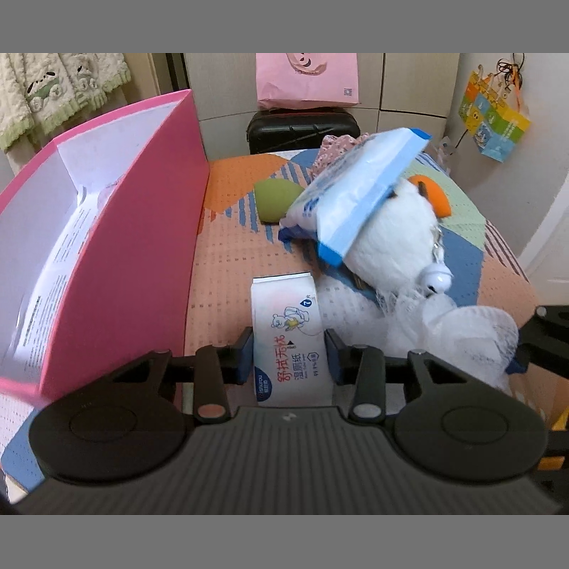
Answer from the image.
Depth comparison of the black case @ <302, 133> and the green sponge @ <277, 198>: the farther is the black case.
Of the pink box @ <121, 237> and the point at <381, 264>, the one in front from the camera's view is the pink box @ <121, 237>.
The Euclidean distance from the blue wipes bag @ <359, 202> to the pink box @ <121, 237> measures 10.6 centimetres.
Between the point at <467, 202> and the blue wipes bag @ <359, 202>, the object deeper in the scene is the point at <467, 202>.
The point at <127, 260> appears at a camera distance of 10.3 centimetres.
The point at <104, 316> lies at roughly 8.1 centimetres from the camera.
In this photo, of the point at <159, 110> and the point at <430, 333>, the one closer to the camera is the point at <430, 333>.
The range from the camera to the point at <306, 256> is 21.1 centimetres.
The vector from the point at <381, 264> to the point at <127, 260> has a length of 13.6 centimetres.
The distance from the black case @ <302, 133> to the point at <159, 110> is 57.5 centimetres.
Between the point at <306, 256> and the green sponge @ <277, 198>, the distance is 5.3 centimetres.
